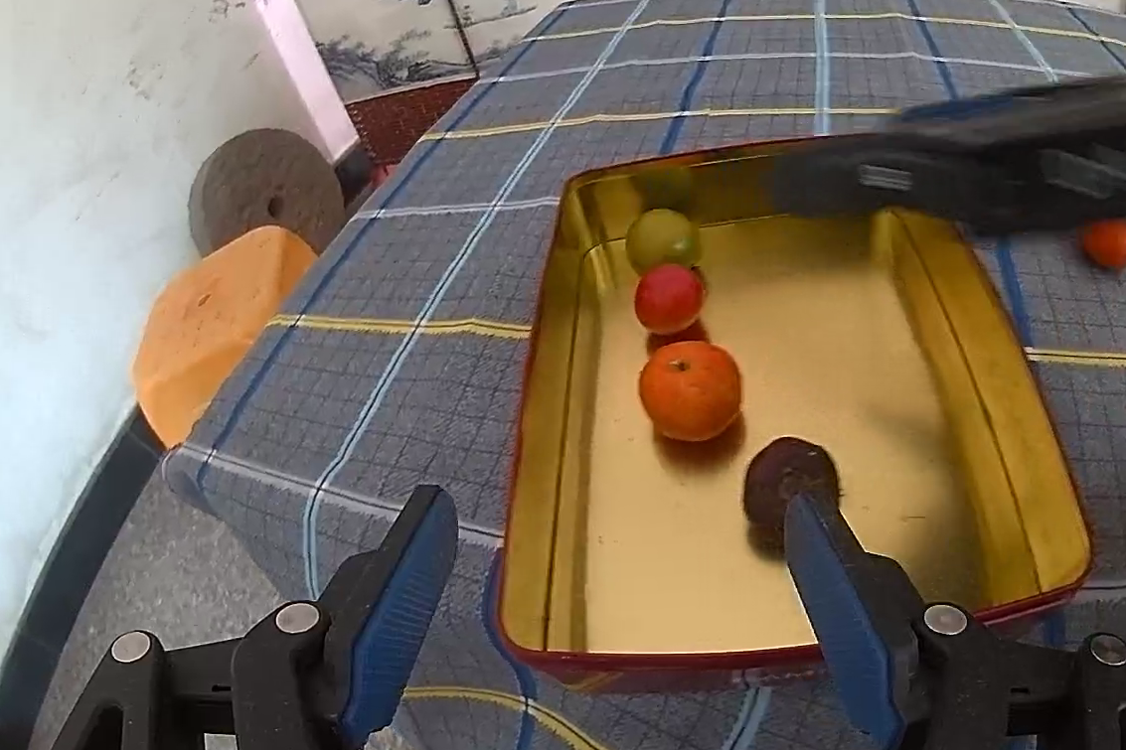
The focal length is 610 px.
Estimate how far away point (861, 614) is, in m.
0.077
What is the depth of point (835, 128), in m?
0.381
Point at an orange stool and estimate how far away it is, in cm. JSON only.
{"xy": [215, 310], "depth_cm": 72.4}
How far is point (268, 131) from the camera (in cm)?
139.2
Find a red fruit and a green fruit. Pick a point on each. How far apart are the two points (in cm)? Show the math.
Red fruit: at (667, 301), depth ≈ 26.8 cm
Green fruit: at (662, 233), depth ≈ 28.9 cm
Offset in the image plane ≈ 3.3 cm
Depth offset = 28.9 − 26.8 = 2.1 cm
Total distance = √(offset in the image plane² + depth offset²) = √(3.3² + 2.1²) = 3.9 cm
